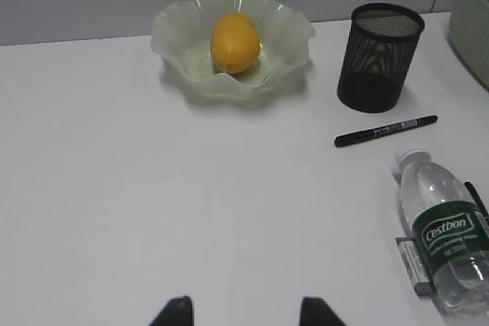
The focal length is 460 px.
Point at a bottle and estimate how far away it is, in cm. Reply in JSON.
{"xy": [472, 273], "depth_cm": 35.8}
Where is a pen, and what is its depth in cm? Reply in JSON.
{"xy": [369, 134], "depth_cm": 52.8}
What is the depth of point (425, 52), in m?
0.67
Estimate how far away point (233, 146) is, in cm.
52.0
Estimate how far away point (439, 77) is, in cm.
62.3
